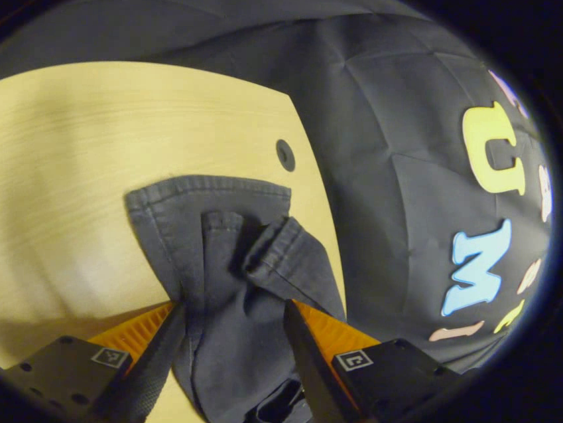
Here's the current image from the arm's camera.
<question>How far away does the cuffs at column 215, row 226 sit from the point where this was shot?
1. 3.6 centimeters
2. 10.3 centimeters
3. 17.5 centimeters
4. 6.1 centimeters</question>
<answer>3. 17.5 centimeters</answer>
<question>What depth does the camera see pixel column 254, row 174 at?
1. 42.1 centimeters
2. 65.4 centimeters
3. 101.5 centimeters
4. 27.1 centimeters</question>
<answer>4. 27.1 centimeters</answer>
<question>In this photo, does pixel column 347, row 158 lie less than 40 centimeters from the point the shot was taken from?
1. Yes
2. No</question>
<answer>2. No</answer>
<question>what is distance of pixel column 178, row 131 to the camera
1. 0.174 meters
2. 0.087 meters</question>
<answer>1. 0.174 meters</answer>
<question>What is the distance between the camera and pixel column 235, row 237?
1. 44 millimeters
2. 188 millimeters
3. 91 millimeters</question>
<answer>2. 188 millimeters</answer>
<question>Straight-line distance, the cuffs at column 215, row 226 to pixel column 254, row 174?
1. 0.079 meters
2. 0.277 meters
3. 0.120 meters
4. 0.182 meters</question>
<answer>3. 0.120 meters</answer>
